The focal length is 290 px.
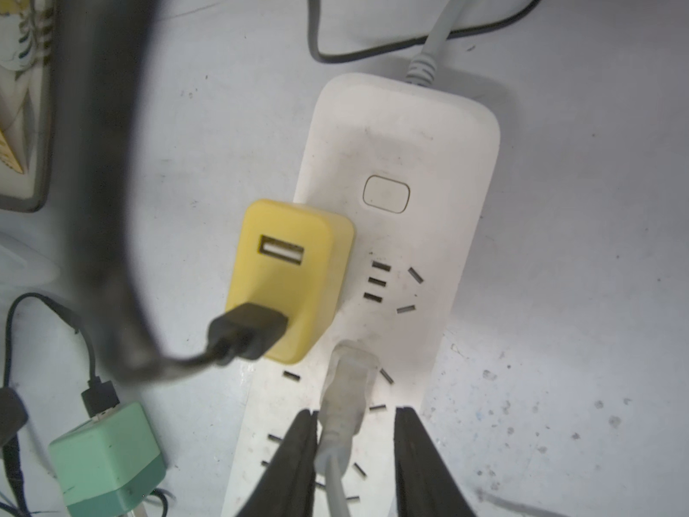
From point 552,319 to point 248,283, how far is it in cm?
13.7

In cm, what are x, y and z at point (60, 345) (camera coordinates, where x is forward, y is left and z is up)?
(18.3, 17.0, -4.9)

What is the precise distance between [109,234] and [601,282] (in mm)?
256

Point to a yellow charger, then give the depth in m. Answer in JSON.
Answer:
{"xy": [303, 286], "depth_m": 0.076}

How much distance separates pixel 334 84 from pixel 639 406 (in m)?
0.192

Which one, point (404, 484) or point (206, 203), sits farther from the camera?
point (206, 203)

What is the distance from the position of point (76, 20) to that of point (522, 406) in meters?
0.300

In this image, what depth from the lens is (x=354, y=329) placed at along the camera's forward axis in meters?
0.120

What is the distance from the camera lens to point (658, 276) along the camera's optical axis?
0.403ft

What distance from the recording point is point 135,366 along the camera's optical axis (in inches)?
6.90

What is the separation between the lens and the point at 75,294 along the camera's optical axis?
0.585 ft

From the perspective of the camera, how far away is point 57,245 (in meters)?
0.178

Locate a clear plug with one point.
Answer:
(350,371)

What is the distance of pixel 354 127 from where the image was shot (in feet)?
0.373

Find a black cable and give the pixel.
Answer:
[240, 333]

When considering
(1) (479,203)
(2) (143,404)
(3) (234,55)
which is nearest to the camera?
(1) (479,203)

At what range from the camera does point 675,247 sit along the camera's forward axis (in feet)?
0.396

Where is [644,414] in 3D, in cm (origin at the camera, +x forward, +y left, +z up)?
(12.8, -14.1, -6.8)

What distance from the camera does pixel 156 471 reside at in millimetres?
170

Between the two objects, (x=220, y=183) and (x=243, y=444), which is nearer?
(x=243, y=444)
